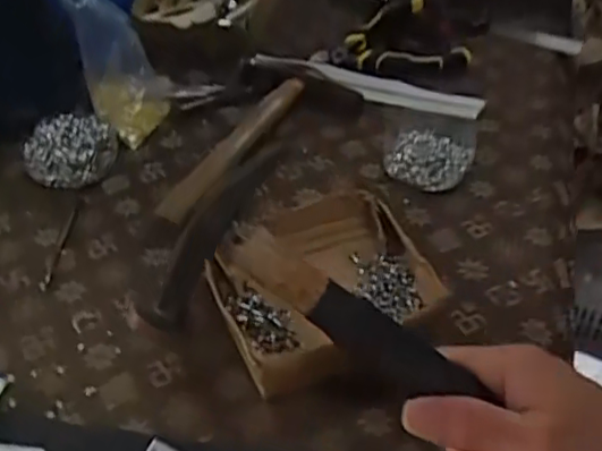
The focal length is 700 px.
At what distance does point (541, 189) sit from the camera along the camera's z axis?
1.859 ft

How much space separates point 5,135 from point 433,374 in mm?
489

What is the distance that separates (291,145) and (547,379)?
339 millimetres

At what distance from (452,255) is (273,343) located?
0.152 m

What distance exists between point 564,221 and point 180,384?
33.1 cm

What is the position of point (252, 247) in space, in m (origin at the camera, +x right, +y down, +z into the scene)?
(-0.022, 0.010, 0.323)

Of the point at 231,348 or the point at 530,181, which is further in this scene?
the point at 530,181

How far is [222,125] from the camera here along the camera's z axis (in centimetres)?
65.0

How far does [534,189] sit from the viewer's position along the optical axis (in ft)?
1.882

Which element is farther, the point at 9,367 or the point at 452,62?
the point at 452,62

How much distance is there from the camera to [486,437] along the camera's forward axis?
1.053ft

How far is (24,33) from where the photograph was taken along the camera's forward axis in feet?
2.049

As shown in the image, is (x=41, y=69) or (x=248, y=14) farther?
(x=248, y=14)

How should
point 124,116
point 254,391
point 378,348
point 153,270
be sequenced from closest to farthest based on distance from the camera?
point 378,348 < point 254,391 < point 153,270 < point 124,116

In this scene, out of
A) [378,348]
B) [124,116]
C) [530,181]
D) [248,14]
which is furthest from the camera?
[248,14]

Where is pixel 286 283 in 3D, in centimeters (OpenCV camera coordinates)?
(-0.7, 2.7, 32.6)

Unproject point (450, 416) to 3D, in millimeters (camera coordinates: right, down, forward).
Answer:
(70, 90, 327)

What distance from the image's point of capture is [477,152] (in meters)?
0.597

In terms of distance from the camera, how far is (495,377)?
340mm

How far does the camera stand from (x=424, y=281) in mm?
466

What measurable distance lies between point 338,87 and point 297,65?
0.165 ft

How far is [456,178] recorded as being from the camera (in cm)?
58.1
